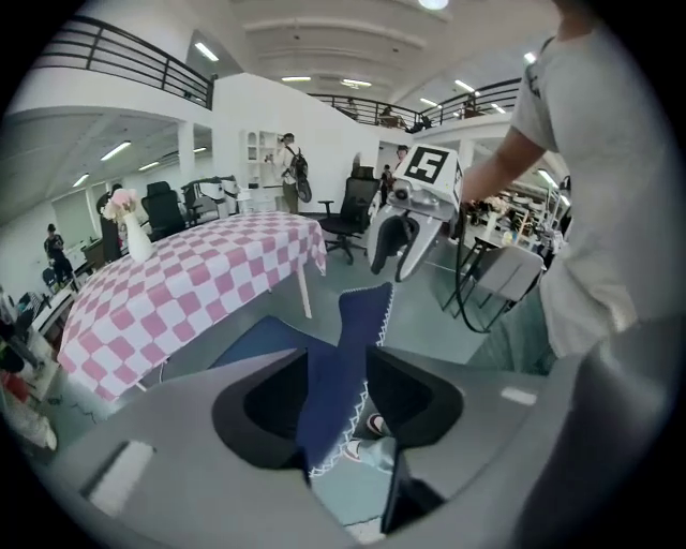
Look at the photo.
Which one is less deep in the scene, the spot at 321,125 or the spot at 243,327?
spot at 243,327

How far is the spot at 219,273 from me, looking through this camera? In inches, please. Just the number.
19.0

Which has more distance from the camera: the spot at 224,247 or the spot at 392,207?
spot at 224,247

At what distance from the camera does the spot at 358,204 appear? In inches, please. Just the number.
66.7

In this picture, how far from the camera is the spot at 389,273? In inches, please. Just the number.
72.8

